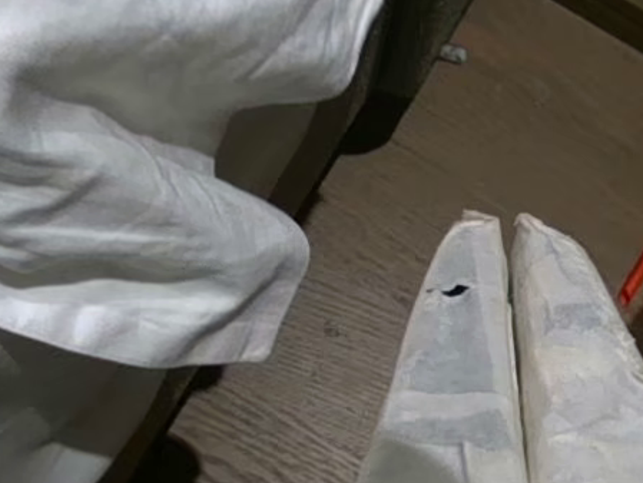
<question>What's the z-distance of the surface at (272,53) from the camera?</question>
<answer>294 mm</answer>
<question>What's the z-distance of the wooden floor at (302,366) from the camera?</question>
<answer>811 mm</answer>
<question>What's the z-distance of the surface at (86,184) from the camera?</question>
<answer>253 mm</answer>
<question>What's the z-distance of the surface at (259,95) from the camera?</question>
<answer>313 mm</answer>
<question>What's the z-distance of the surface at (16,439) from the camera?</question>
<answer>366 mm</answer>
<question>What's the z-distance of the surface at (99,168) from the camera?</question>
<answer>253 mm</answer>
